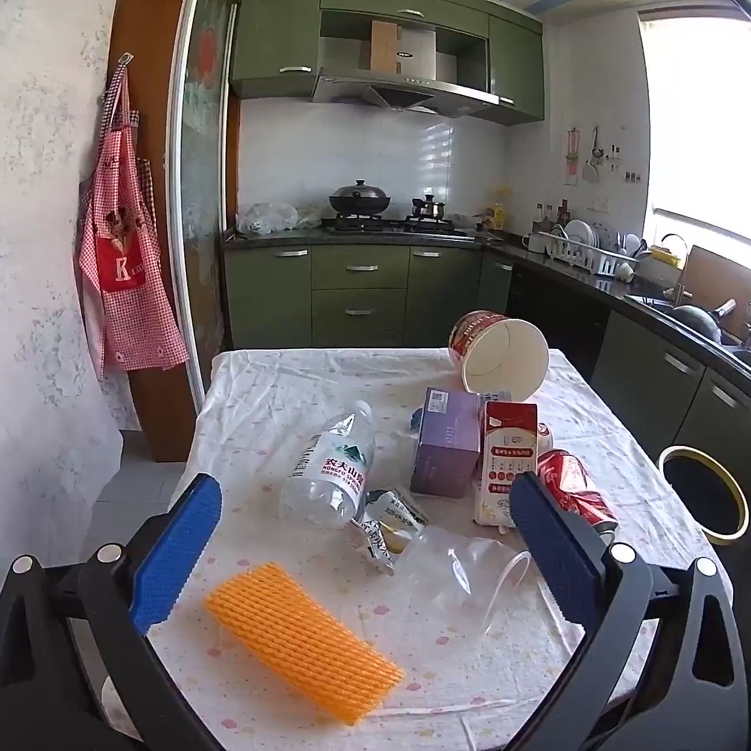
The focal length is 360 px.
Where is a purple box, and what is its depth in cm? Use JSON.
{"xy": [449, 434], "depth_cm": 30.4}
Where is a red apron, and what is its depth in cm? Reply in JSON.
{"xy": [134, 332], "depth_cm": 91.2}
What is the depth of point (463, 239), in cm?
163.9
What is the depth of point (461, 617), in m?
0.22
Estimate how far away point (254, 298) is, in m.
1.57
